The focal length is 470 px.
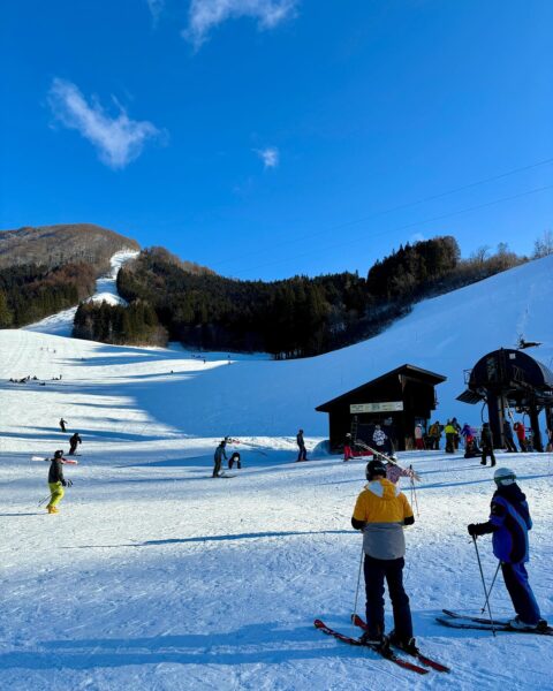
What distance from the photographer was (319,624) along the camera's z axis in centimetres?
476

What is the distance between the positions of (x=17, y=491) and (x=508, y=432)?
70.4 ft

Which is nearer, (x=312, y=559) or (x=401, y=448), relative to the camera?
(x=312, y=559)

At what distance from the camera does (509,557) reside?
465cm

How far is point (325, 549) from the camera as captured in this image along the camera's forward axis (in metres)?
7.83

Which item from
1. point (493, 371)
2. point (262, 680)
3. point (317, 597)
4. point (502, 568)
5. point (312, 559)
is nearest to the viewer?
point (262, 680)

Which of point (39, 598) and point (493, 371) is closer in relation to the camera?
point (39, 598)

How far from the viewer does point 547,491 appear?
1188 centimetres

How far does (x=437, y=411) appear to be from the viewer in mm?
35344

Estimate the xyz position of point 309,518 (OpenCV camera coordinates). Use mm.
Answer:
(734, 3876, 10477)

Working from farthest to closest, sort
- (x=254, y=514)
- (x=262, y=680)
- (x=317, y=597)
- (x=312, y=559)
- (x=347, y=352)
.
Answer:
(x=347, y=352) > (x=254, y=514) > (x=312, y=559) > (x=317, y=597) > (x=262, y=680)

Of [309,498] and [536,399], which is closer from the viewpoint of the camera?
[309,498]

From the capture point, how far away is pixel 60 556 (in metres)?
8.14

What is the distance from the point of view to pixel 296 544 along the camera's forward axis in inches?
324

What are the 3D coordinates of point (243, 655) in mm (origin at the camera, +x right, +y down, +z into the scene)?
(-298, 2816, 4250)

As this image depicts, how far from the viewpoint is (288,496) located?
1384 cm

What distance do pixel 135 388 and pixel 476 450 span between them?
1560 inches

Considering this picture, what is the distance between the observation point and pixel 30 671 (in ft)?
13.4

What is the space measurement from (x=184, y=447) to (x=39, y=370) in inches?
1596

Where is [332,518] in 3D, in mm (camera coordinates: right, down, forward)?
(1232, 3824, 10336)

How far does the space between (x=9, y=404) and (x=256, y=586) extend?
39472mm

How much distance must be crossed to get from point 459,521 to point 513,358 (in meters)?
16.4

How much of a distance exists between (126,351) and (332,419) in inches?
2197
